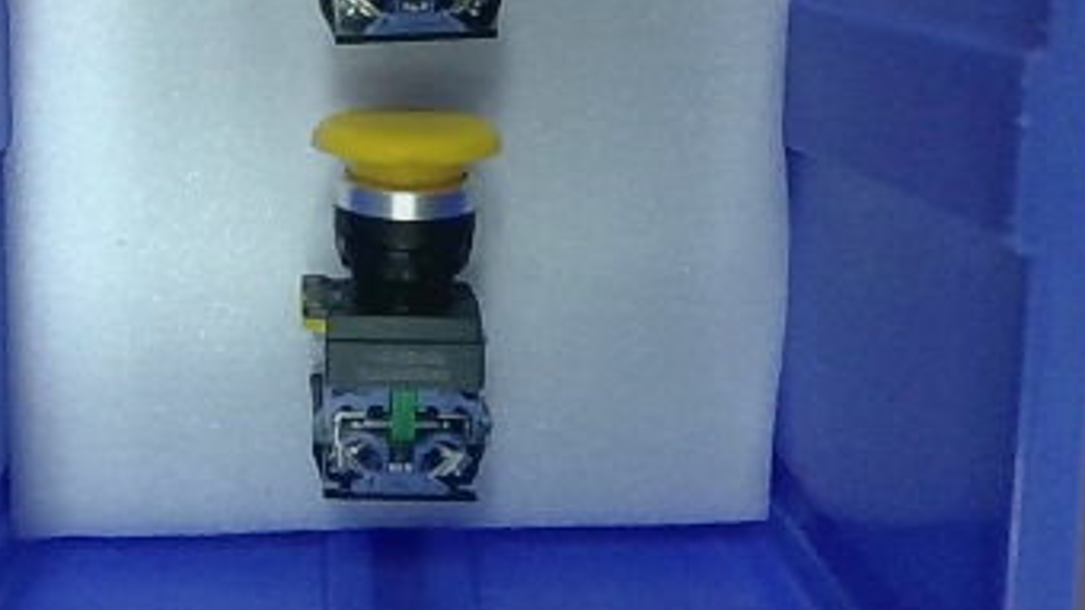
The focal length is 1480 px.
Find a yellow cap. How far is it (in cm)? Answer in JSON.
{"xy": [397, 148], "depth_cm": 29.3}
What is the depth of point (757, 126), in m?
0.322
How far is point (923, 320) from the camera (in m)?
0.252
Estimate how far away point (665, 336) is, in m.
0.330
